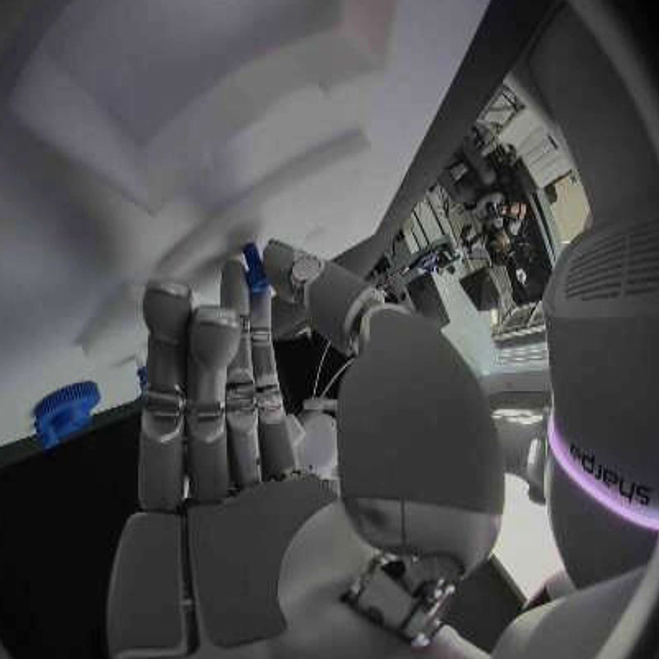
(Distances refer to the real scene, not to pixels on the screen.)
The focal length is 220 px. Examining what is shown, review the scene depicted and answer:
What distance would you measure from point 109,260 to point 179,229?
0.031 metres

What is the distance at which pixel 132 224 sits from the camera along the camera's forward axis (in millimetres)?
55

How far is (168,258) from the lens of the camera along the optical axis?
0.273 feet

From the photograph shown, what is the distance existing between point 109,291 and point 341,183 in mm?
129

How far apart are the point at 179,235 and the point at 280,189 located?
4.8 cm

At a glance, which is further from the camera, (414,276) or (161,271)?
(414,276)

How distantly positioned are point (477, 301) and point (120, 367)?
353.9 cm

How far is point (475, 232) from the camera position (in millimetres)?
2126

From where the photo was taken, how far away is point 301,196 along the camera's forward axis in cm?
10.8

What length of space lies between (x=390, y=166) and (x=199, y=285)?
0.139 m

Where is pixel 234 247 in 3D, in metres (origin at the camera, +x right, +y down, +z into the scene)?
(-0.050, -0.036, 0.108)

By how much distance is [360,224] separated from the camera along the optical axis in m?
0.206

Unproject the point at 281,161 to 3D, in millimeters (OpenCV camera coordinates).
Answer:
(-18, -56, 81)

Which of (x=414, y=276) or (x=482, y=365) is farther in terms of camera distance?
(x=482, y=365)

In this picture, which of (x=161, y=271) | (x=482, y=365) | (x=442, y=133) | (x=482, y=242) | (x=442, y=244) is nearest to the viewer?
(x=161, y=271)

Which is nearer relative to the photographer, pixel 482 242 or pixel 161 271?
pixel 161 271

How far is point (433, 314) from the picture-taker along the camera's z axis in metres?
1.336

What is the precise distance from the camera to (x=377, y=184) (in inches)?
5.87

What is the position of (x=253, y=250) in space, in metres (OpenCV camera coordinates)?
(-0.039, -0.034, 0.110)

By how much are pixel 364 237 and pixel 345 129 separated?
0.573 ft

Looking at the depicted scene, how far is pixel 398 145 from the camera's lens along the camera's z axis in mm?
115

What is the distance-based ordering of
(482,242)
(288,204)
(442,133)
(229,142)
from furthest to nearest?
(482,242), (442,133), (288,204), (229,142)

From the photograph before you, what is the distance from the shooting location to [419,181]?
192 millimetres
